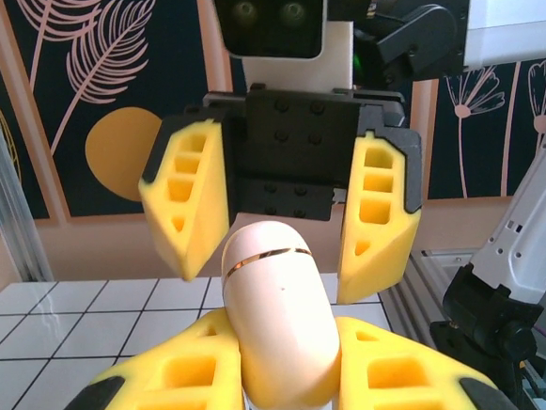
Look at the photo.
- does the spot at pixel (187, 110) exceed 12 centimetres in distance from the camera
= yes
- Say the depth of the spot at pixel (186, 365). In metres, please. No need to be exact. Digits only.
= 0.07
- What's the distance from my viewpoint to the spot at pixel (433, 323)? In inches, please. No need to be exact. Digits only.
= 21
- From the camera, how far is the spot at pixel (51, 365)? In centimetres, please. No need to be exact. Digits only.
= 53
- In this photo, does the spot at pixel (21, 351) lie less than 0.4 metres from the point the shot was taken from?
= no
